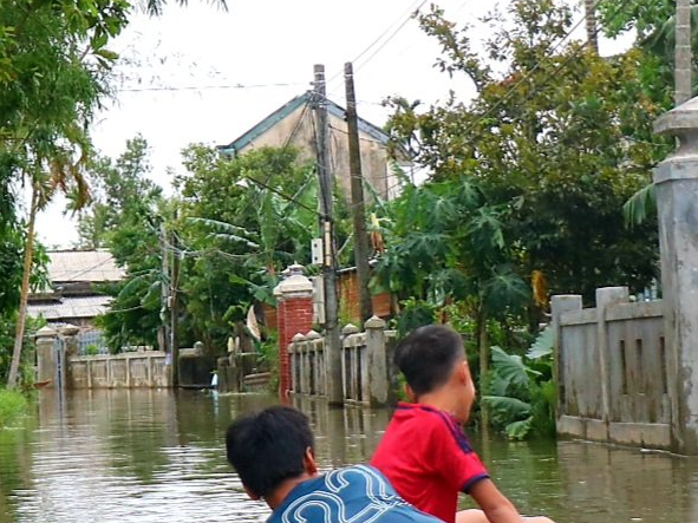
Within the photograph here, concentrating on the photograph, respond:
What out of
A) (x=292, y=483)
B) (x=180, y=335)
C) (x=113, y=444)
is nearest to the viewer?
(x=292, y=483)

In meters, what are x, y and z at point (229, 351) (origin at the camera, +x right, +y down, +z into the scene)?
(-3.65, 2.76, 56.77)

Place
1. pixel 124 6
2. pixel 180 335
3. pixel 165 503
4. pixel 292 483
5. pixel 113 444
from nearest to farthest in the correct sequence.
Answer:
pixel 292 483 → pixel 165 503 → pixel 124 6 → pixel 113 444 → pixel 180 335

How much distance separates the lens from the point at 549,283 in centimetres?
2806

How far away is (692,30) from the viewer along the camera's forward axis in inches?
1008

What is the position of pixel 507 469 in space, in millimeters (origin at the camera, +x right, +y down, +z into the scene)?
(1592, 2092, 18533)

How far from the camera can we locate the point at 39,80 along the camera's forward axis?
2163cm

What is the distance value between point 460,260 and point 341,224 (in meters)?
17.6

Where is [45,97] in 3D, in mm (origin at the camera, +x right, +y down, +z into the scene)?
(-3585, -1934, 22113)

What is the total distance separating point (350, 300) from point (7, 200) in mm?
18888

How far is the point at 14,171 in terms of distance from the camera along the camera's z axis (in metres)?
30.8

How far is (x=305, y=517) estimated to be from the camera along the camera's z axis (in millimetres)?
5813

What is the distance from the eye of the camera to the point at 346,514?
5818mm

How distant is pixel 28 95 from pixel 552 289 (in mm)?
9606

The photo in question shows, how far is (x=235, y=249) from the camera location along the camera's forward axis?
54.2 m

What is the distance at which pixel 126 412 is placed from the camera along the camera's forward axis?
39419 mm

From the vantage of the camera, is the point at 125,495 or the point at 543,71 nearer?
the point at 125,495

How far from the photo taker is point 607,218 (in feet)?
88.2

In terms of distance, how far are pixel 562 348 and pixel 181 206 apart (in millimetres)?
33145

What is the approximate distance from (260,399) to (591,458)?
89.4 feet

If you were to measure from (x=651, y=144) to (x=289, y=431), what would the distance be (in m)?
21.4

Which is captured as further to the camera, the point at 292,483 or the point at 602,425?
the point at 602,425

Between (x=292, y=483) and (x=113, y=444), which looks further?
(x=113, y=444)
